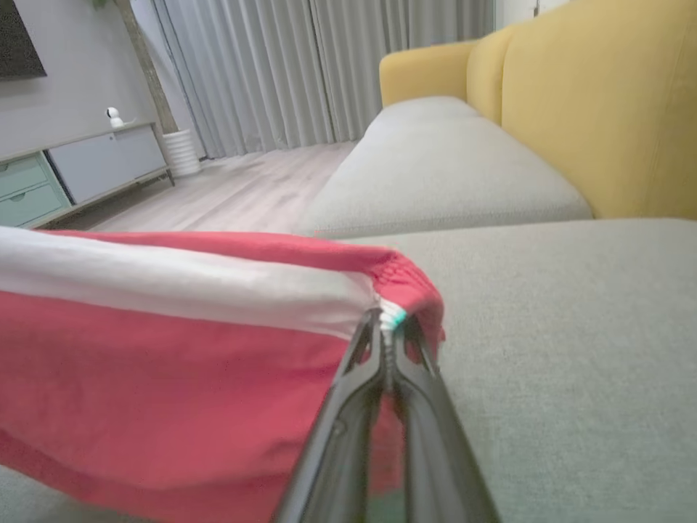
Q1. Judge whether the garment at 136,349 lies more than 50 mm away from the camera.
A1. Yep.

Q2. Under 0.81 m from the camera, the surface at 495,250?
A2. Yep.

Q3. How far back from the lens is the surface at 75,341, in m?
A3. 0.125 m.

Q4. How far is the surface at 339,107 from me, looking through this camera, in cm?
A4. 365.3 cm.

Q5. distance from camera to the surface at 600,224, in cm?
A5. 42.0 cm.

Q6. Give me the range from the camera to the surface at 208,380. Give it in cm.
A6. 12.0 cm.

